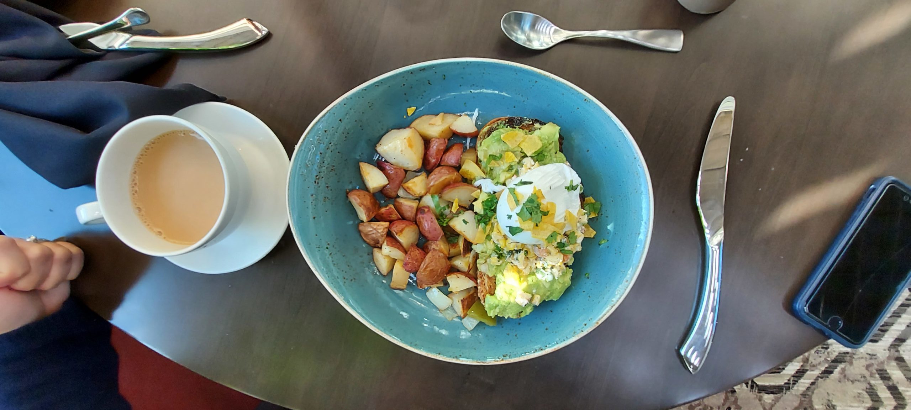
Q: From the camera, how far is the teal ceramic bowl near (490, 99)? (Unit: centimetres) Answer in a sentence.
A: The estimated depth of the teal ceramic bowl near (490, 99) from the camera is 44.3 cm.
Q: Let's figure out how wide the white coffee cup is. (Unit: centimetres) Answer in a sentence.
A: To grasp the white coffee cup, the gripper must open about 10.1 cm.
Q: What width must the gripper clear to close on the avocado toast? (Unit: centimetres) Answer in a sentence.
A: Measured across, the avocado toast comes to 9.2 cm.
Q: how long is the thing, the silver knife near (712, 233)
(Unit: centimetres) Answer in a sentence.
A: A ruler laid along the silver knife near (712, 233) would read about 22.8 cm.
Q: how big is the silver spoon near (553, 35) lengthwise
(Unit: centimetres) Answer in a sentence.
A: The actual length of the silver spoon near (553, 35) is close to 15.5 cm.
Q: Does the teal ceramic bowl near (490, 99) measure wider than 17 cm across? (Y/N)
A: Y
